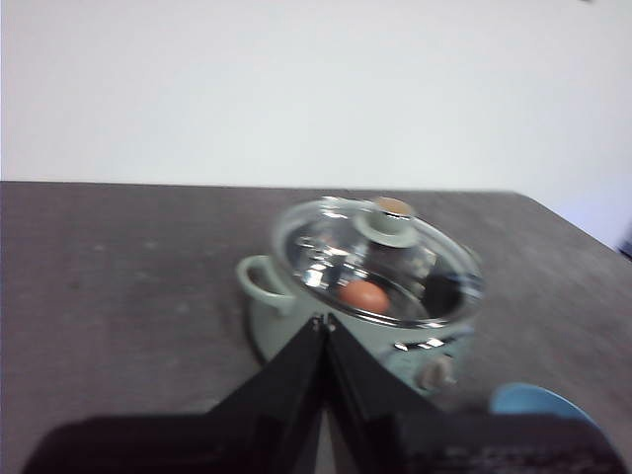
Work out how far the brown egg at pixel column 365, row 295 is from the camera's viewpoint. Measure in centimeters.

51.3 cm

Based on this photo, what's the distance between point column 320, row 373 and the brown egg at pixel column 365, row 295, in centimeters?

40.4 cm

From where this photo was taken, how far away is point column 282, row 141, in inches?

34.3 in

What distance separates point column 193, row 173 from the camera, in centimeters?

83.6 cm

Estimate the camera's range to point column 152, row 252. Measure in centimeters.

63.7 cm

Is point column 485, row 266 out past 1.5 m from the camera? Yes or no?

No

